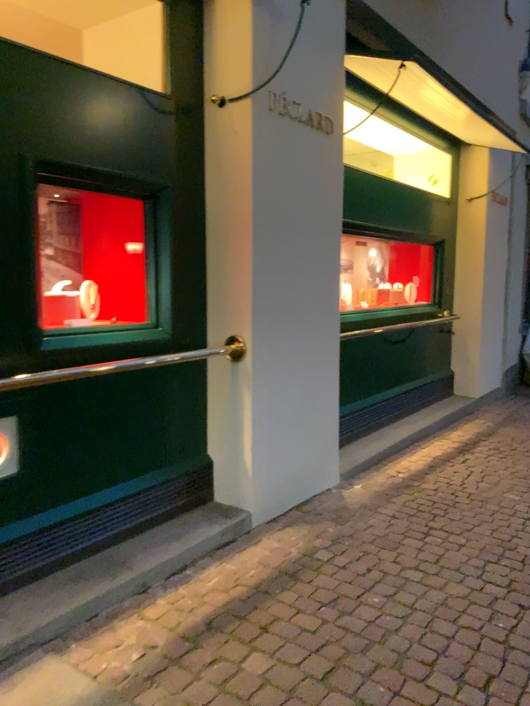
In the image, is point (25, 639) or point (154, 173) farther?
point (154, 173)

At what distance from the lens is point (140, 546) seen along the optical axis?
8.98 feet

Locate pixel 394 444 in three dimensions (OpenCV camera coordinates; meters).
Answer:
(1.06, 0.80, 4.78)

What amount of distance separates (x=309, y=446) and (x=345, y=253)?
68.5 inches

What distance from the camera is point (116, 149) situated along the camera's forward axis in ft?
8.70

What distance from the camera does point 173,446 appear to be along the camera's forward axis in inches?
123

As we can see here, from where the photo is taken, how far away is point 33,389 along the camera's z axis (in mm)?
2400

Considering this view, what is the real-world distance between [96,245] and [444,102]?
9.54ft

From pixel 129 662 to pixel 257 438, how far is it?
1384mm

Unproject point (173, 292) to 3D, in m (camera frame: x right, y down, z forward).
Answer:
(-0.48, -0.28, 3.10)

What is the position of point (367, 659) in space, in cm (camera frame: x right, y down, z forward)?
(37, 113, 212)

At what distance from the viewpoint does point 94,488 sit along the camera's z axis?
270cm

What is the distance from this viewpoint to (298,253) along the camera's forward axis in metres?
3.43

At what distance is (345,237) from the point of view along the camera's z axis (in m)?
4.60

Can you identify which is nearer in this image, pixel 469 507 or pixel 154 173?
pixel 154 173

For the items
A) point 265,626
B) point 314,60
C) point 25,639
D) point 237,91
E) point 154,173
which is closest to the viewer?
point 25,639

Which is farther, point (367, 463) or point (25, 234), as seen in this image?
point (367, 463)

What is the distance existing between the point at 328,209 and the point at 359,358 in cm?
164

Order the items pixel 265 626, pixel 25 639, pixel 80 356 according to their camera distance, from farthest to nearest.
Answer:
1. pixel 80 356
2. pixel 265 626
3. pixel 25 639

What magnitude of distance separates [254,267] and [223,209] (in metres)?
0.35

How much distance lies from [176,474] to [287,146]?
190cm

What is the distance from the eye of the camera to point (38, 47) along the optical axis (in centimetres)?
360

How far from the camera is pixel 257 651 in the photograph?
2127mm
